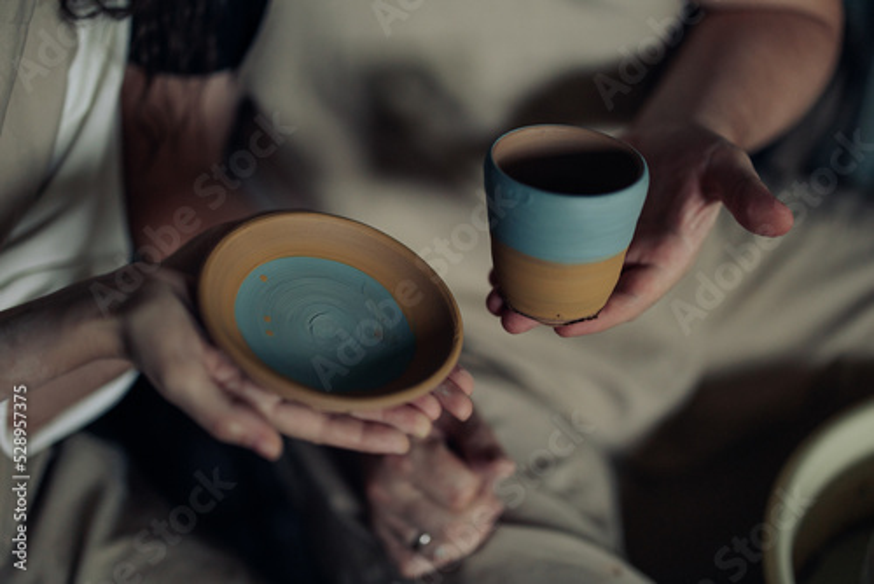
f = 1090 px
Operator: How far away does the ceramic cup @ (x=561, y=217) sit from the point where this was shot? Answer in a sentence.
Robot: I'd say 20.7 inches.
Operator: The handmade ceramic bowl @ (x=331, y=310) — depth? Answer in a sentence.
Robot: The camera is 22.4 inches from the handmade ceramic bowl @ (x=331, y=310).
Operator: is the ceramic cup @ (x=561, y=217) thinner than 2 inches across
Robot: Nope.
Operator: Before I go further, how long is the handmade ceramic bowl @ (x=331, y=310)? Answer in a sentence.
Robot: It's 5.4 inches long.
